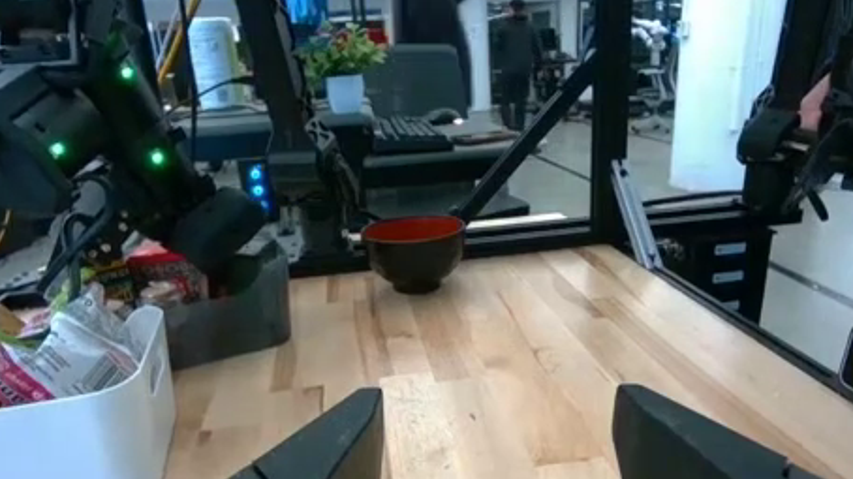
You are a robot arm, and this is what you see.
- the white bin near (0, 470) horizontal side vs hand: left
- the white bin near (0, 470) approach-axis distance ahead of gripper (mm): 181
